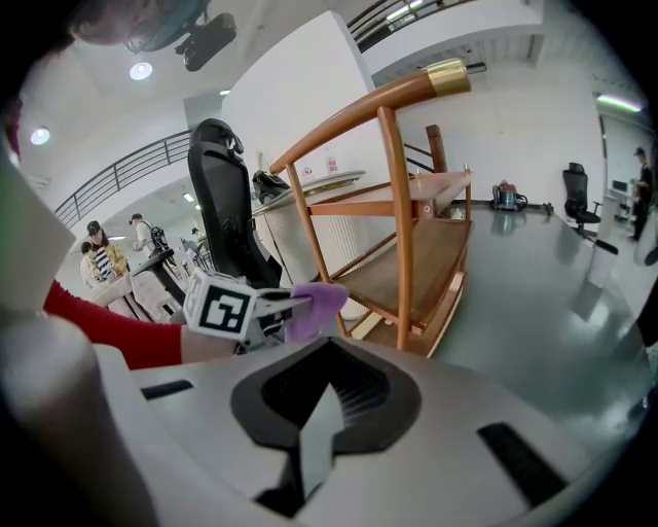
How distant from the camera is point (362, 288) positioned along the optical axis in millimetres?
395

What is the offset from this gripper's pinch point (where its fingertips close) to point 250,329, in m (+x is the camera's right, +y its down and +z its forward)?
(-0.098, 0.033, 0.074)

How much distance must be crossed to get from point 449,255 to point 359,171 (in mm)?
439

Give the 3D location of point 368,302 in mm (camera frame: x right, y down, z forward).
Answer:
(84, 85, 336)

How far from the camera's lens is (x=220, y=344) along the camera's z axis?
0.548 ft

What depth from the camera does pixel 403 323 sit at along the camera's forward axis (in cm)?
23.3

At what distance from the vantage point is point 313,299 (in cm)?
28.5

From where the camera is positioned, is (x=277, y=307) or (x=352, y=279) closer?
(x=277, y=307)

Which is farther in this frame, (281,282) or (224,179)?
(281,282)

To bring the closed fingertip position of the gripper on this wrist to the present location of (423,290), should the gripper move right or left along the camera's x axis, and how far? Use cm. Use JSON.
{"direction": "right", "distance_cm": 20.7}

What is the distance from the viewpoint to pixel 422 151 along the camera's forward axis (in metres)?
1.566

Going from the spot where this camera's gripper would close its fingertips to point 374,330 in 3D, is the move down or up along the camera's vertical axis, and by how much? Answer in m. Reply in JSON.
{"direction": "down", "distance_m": 0.258}

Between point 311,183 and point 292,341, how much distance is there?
1.538ft

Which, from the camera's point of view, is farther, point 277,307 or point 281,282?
point 281,282

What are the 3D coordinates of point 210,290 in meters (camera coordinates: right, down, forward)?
(-0.132, 0.029, 0.144)

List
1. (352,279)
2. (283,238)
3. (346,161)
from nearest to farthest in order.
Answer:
(352,279) → (346,161) → (283,238)

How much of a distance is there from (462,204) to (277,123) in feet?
10.041

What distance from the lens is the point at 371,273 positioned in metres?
0.452

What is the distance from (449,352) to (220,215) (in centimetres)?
101.1

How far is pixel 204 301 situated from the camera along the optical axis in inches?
5.50

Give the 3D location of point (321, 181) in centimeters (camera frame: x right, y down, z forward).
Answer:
(-3.3, -27.9, 48.9)

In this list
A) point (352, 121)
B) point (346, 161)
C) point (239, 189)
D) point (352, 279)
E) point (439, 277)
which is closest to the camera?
point (352, 121)

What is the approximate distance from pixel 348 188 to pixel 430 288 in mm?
480

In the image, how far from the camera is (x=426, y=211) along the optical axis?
0.142 meters

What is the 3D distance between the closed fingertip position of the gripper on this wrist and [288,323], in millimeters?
175

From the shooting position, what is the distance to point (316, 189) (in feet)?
1.741

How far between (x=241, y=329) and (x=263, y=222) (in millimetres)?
1027
